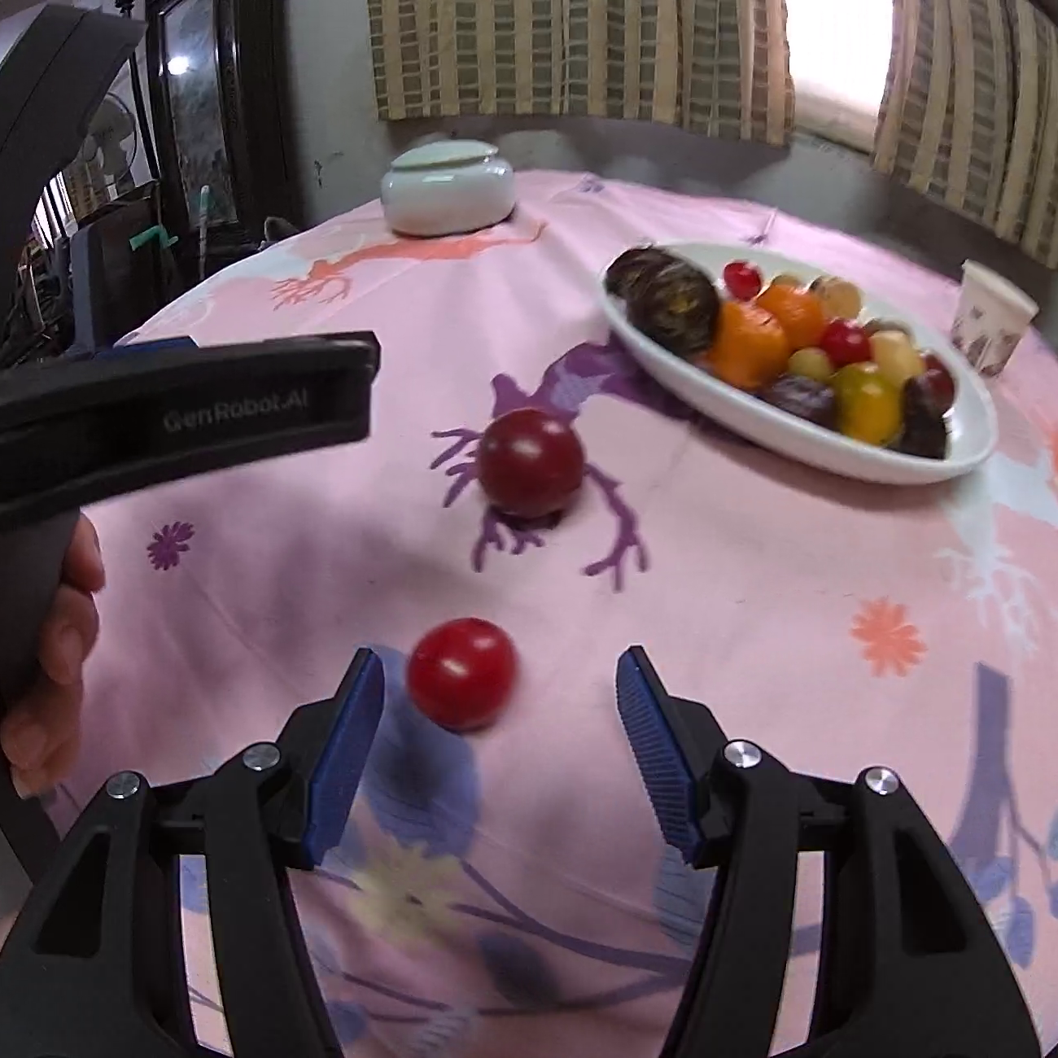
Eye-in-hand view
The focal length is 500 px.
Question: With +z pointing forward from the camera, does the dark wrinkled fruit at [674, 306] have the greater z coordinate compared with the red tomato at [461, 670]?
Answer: yes

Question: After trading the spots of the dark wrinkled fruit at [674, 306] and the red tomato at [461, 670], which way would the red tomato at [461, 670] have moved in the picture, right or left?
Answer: right

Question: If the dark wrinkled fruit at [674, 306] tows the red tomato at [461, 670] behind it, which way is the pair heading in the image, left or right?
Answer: right

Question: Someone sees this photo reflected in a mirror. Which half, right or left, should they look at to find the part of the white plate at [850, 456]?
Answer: left

